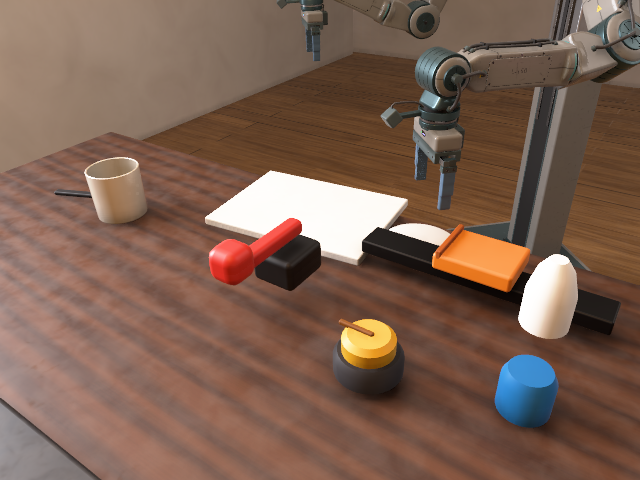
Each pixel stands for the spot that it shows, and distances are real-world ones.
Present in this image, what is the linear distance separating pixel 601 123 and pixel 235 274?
362.4cm

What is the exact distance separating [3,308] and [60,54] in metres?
2.543

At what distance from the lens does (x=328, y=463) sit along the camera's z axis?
64.5 centimetres

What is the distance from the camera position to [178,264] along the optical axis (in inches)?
39.94

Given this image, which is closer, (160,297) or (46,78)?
(160,297)

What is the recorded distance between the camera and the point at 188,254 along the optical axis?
1.043 m

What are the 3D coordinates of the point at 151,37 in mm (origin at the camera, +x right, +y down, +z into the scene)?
(-1088, -1308, 3447)

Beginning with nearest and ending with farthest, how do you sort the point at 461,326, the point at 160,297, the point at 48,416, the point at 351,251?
the point at 48,416, the point at 461,326, the point at 160,297, the point at 351,251

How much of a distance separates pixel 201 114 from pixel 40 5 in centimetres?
134.3

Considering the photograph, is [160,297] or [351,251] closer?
[160,297]

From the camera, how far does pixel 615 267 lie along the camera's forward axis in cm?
222.6

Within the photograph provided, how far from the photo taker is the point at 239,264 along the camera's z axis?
0.728 metres

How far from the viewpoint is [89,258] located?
1.041 m

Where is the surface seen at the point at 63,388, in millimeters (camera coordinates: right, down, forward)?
(-365, 211, 759)

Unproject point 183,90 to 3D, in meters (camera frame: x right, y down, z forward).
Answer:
(-0.969, -1.061, 3.787)

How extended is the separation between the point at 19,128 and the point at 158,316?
256.3 centimetres

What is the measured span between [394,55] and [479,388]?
198.11 inches

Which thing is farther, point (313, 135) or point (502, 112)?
point (502, 112)

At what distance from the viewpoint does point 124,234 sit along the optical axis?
111.4cm

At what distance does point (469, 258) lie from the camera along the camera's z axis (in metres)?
0.849

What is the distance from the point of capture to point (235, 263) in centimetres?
72.3

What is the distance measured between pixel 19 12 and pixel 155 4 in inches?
34.76

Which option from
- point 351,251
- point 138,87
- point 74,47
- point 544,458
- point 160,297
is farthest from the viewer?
point 138,87
